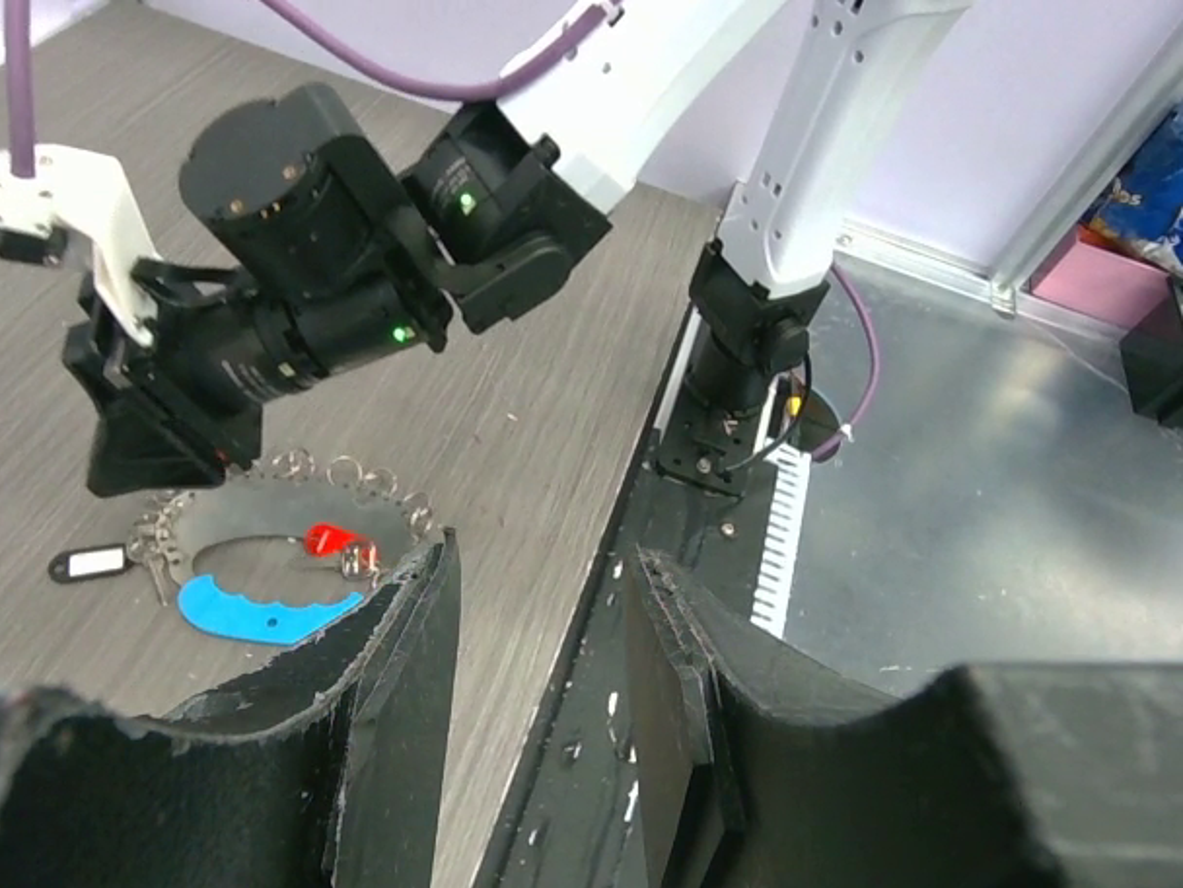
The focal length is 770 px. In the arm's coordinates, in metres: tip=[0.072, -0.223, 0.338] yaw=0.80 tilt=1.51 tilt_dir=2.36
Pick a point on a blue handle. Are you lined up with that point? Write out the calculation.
Blue handle: at (224, 614)
Spot straight below the gripper: (459, 858)
Offset right in the image ≈ -0.150 m
Offset up in the image ≈ 0.129 m
Image right, in the arm's axes = (cos(yaw), sin(yaw)) = (cos(0.80), sin(0.80)) = (0.697, 0.717)
Image up, in the arm's axes = (-sin(yaw), cos(yaw)) = (-0.717, 0.697)
Move = offset right * image right + offset up * image up = -0.150 * (0.697, 0.717) + 0.129 * (-0.717, 0.697) = (-0.197, -0.018) m
Goal = tip + move = (0.072, -0.223) + (-0.197, -0.018) = (-0.125, -0.241) m
Length of the move = sqrt((-0.197)^2 + (-0.018)^2) = 0.198 m
Lined up (within 0.02 m)? 0.198 >= 0.02, so no
